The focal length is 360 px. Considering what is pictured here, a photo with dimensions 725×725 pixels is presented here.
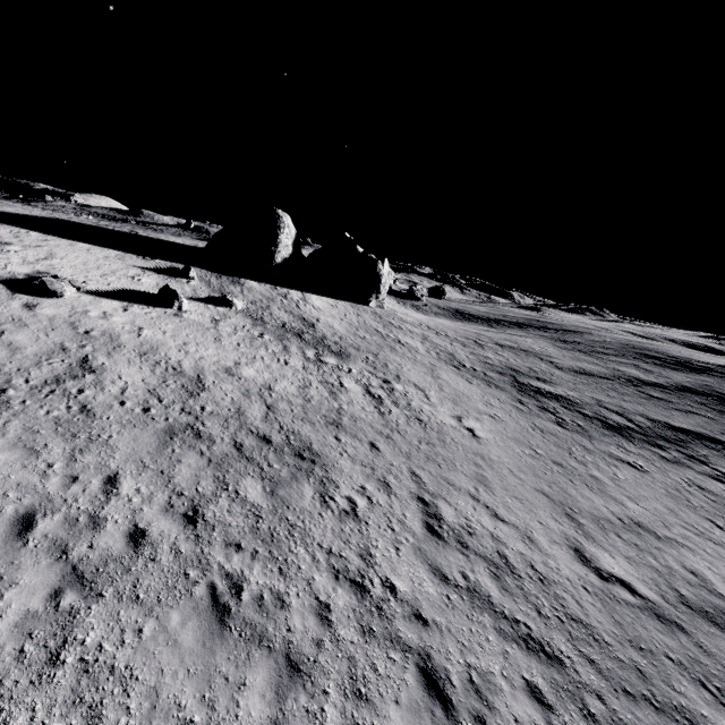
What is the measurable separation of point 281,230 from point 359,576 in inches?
1276

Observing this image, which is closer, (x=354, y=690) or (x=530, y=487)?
(x=354, y=690)

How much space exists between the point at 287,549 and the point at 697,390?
43338 mm

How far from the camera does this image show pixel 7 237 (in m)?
21.4

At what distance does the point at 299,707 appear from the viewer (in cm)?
552

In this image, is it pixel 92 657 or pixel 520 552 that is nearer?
pixel 92 657

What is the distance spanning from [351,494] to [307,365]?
10.7 metres

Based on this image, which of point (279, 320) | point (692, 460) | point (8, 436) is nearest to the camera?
point (8, 436)

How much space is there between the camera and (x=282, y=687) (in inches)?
225

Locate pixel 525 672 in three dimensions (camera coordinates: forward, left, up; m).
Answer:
(6.95, -3.11, -5.94)

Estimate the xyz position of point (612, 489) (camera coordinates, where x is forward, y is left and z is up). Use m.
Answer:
(15.00, -10.34, -5.27)

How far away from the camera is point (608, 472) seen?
16484 millimetres

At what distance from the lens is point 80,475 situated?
8461 millimetres

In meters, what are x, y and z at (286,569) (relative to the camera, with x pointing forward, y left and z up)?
(7.73, 1.63, -4.41)

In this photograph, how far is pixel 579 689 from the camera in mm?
6887

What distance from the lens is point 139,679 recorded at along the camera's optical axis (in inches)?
209

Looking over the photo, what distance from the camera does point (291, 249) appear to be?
36375 mm

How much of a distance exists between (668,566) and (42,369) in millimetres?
20537

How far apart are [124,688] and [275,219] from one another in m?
34.4

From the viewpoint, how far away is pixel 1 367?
11.1 m

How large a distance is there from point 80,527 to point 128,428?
370cm

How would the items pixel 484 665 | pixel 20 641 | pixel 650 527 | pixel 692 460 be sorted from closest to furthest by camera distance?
pixel 20 641 < pixel 484 665 < pixel 650 527 < pixel 692 460

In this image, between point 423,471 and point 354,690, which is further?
point 423,471
